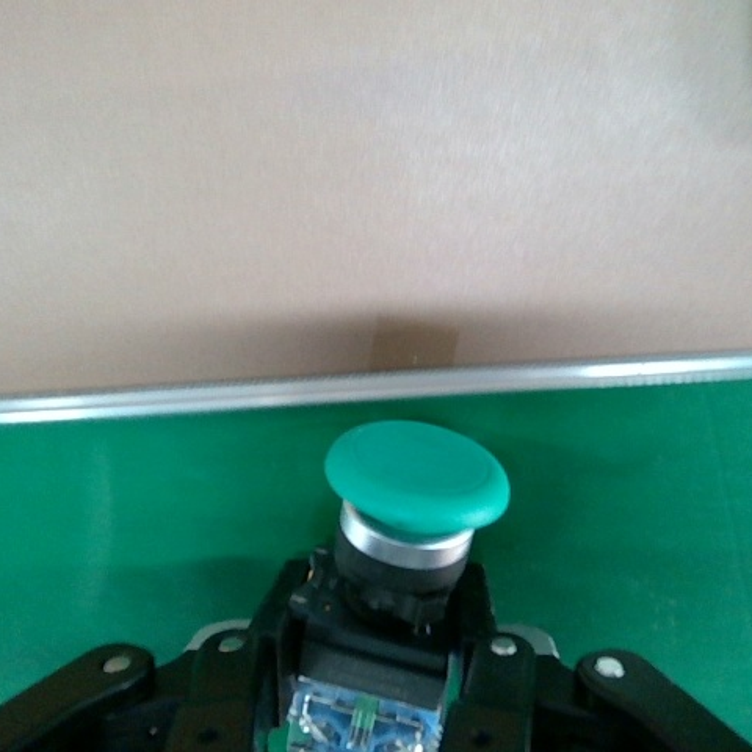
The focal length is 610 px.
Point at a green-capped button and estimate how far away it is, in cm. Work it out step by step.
Location: (420, 478)
Endpoints: (328, 478), (506, 478)
Span in the image = 506 - 328 = 178 px
Actual span: about 4.0 cm
Distance from the camera = focal length * actual span / span in the image = 610 * 4.0 / 178 = 13.7 cm
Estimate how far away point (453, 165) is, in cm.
20.2
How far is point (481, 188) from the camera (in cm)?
20.2
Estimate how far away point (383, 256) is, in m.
0.210
